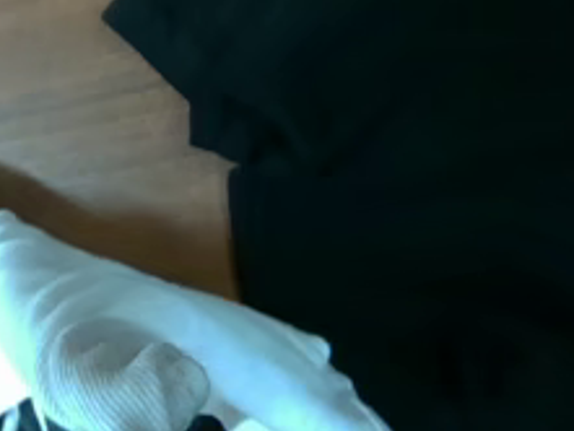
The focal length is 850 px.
measured depth of the spot at (435, 305): 37.4 cm
the spot at (255, 273) depth estimate: 39.8 cm
the spot at (377, 362) z-depth: 37.8 cm
estimated depth of the spot at (167, 183): 42.0 cm
